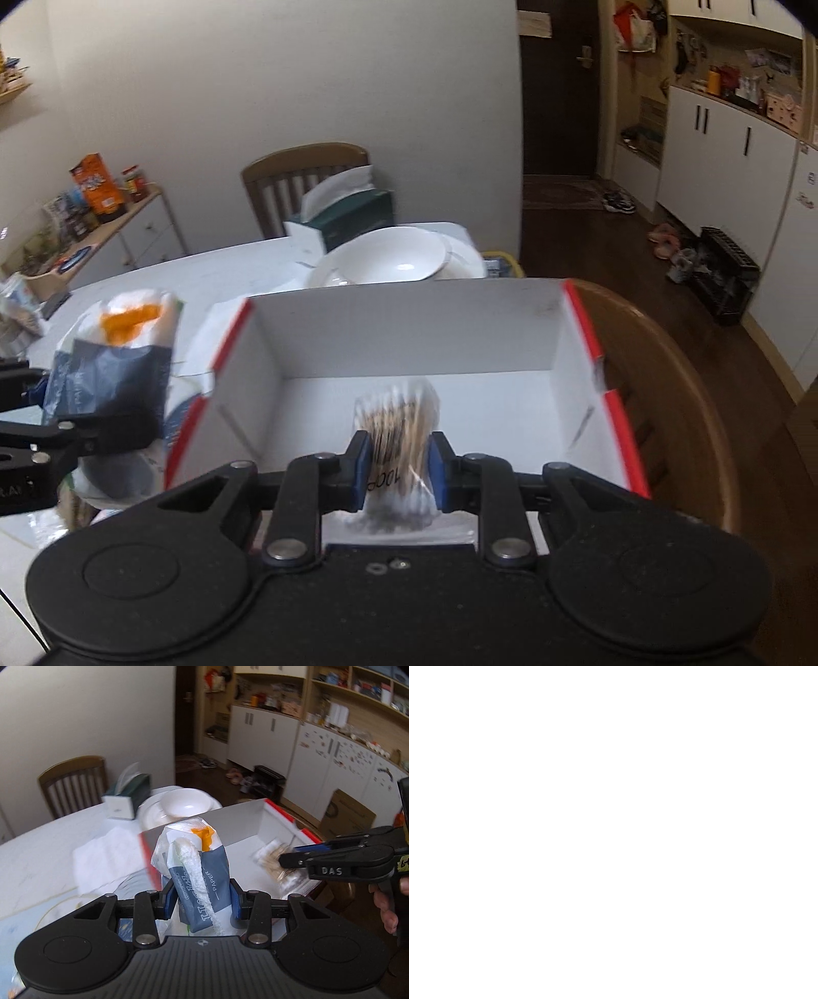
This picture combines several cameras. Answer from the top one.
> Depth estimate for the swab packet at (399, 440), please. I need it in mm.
It's about 138 millimetres away.
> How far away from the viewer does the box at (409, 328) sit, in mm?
Approximately 329 millimetres.
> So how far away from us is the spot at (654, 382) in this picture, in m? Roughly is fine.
Roughly 0.33 metres.
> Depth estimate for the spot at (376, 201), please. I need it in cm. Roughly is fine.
The spot at (376, 201) sits about 53 centimetres away.
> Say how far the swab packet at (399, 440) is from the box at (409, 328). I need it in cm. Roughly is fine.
Estimated: 20 centimetres.
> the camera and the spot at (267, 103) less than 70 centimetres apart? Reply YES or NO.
NO
